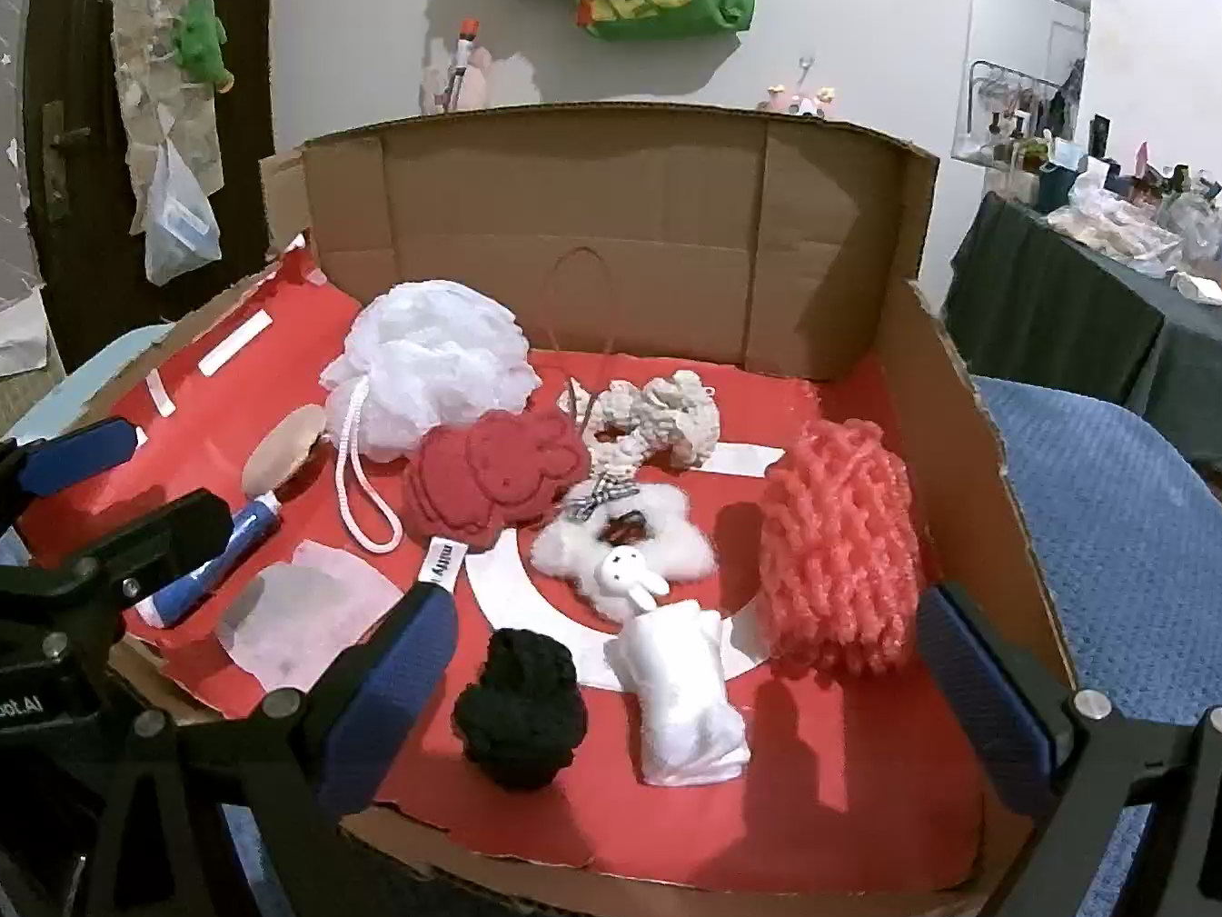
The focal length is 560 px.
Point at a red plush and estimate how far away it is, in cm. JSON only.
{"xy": [503, 470], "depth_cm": 18.5}
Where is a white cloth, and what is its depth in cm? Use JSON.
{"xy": [695, 741], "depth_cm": 12.1}
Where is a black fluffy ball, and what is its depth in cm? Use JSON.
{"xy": [519, 720], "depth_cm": 11.6}
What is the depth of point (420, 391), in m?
0.194
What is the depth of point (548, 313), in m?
0.303
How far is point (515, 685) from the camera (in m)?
0.122
